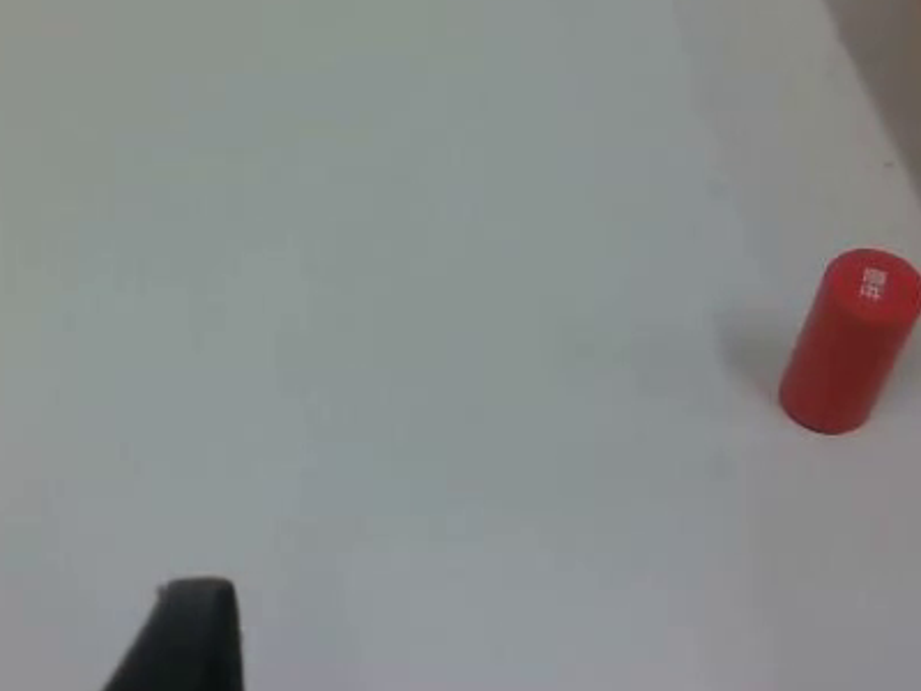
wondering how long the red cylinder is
6.4 cm.
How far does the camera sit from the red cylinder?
43.0 cm.
